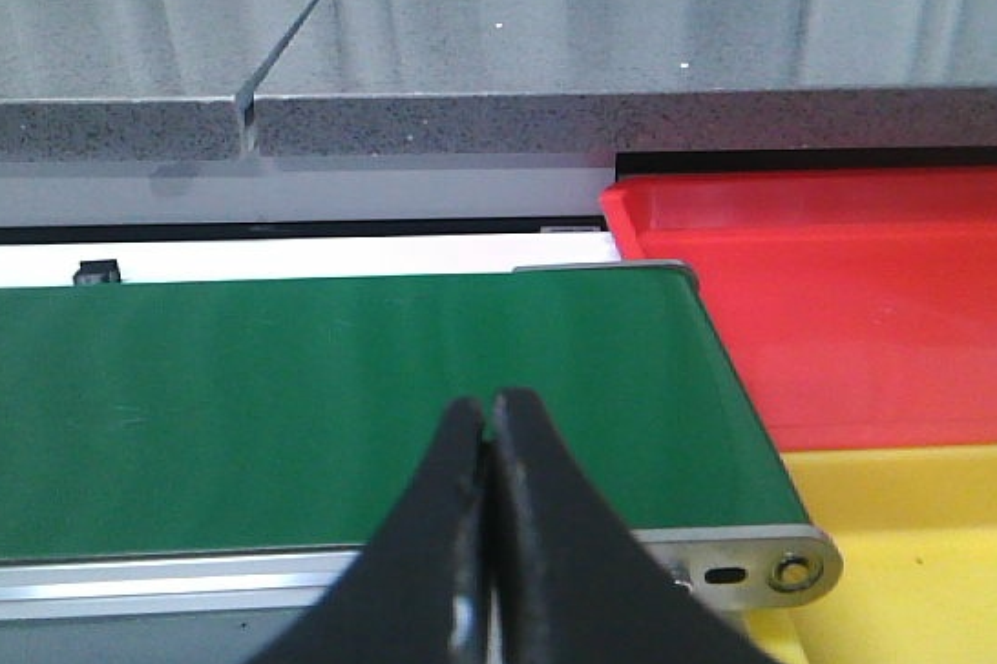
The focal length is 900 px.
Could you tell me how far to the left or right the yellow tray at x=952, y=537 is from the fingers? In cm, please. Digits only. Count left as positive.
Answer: -17.0
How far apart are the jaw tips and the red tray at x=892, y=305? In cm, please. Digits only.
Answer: 42.7
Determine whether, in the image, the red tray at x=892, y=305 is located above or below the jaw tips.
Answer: above
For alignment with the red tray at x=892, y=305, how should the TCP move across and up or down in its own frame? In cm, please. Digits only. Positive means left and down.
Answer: [-21.4, 14.2]
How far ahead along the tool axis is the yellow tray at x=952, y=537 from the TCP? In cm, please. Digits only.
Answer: 17.7
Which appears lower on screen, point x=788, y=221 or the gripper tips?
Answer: the gripper tips
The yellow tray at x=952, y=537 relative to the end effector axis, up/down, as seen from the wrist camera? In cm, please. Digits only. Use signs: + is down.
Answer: 15.7
